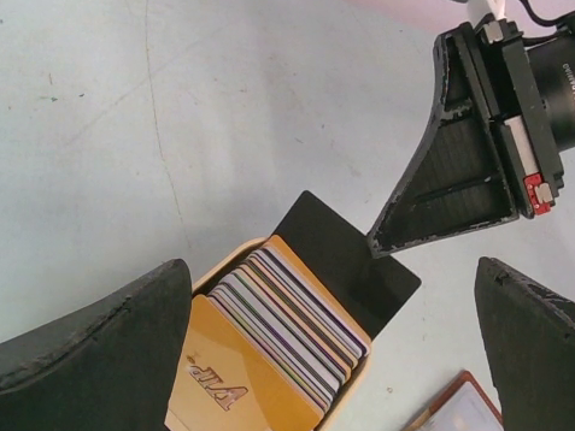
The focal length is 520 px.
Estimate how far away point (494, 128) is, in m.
0.250
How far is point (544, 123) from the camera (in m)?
0.240
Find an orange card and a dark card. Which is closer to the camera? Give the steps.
Orange card: at (234, 383), depth: about 24.9 cm
Dark card: at (342, 257), depth: about 29.9 cm
Comparison: 24.9 < 29.9
Closer to the camera: orange card
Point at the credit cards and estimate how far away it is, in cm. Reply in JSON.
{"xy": [288, 311], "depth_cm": 28.6}
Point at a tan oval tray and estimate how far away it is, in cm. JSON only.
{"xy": [216, 269], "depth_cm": 28.0}
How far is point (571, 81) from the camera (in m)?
0.243
